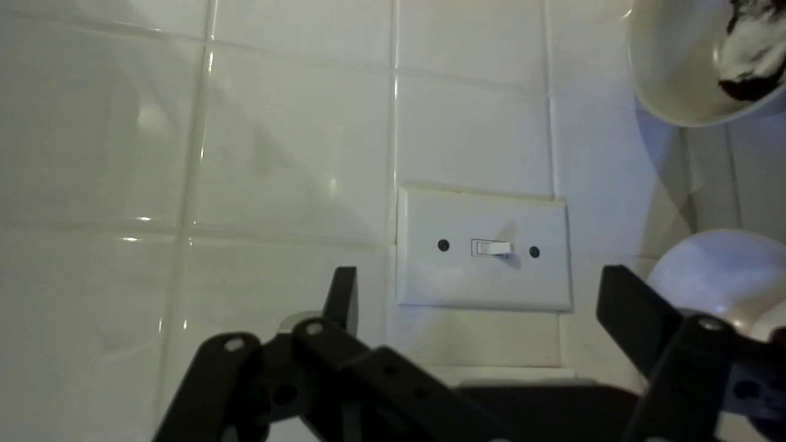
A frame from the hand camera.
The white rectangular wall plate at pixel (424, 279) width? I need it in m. about 0.069 m
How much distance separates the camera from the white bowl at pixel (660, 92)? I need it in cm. about 29.5 cm
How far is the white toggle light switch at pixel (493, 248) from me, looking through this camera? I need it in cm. about 27.3 cm
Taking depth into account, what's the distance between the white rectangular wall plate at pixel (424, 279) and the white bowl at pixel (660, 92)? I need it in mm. about 199 mm
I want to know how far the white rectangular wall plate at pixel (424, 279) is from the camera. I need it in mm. about 260 mm
